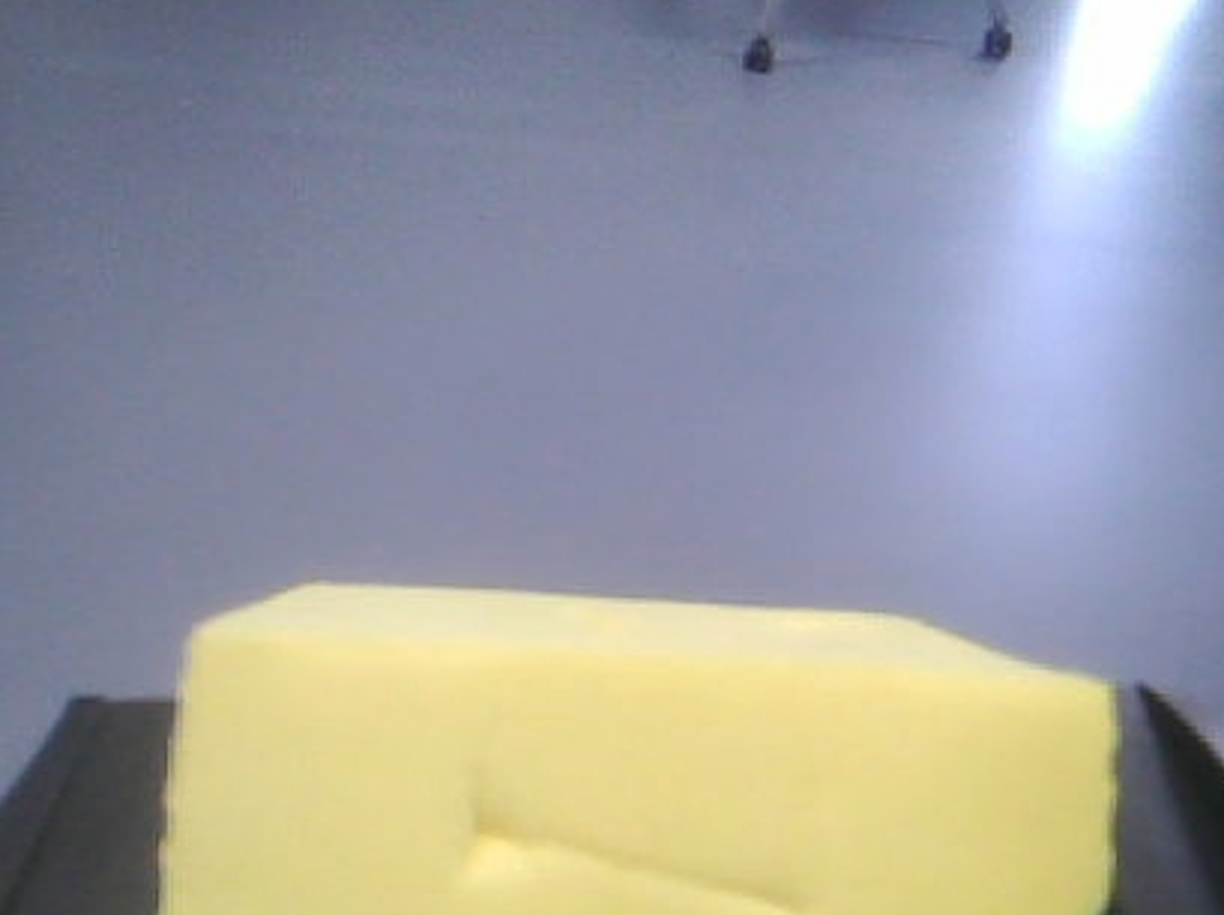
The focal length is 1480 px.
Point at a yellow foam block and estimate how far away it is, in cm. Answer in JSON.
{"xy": [540, 874], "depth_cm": 8.4}
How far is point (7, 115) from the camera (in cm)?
233.8
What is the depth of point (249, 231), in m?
2.13
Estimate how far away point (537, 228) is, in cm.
220.2
